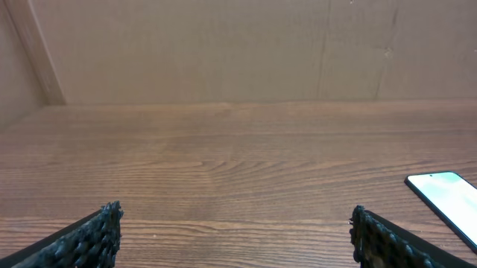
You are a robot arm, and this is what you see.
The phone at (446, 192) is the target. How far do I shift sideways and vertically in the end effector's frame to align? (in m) right by 0.273 m; down by 0.135 m
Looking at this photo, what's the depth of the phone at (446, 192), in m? about 0.316 m
